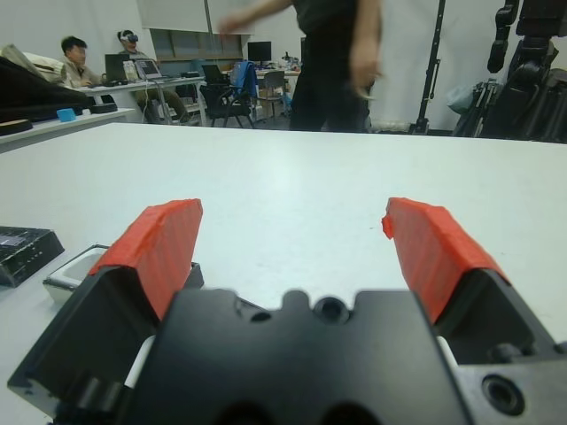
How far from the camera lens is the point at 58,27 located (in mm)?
2510

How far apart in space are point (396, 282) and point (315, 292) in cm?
6.7

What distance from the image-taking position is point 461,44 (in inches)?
101.96

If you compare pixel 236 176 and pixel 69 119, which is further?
pixel 69 119

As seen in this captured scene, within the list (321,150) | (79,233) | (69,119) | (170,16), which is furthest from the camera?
(170,16)

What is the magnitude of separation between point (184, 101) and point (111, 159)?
139.63 inches

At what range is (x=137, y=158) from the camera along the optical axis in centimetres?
53.3

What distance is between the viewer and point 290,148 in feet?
1.849

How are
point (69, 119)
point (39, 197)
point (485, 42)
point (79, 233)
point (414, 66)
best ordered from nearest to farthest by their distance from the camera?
point (79, 233) < point (39, 197) < point (69, 119) < point (485, 42) < point (414, 66)

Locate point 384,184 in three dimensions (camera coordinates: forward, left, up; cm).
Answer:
(38.8, -13.5, 6.6)

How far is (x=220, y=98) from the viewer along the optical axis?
2.661 metres

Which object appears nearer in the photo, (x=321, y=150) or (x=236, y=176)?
(x=236, y=176)

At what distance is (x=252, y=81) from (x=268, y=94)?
658 mm

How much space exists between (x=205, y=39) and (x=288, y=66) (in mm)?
1372

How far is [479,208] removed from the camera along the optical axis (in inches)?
12.64

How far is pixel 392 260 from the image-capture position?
9.48 inches

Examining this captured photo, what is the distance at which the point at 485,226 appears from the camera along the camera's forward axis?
11.29 inches

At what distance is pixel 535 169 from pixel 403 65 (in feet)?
10.593

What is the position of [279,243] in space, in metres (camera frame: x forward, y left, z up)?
(0.271, 0.013, -0.014)

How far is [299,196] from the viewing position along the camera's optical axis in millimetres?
364

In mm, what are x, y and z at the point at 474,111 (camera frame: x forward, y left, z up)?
(2353, -1634, 1062)

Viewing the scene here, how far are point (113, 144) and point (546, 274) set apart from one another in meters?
0.802
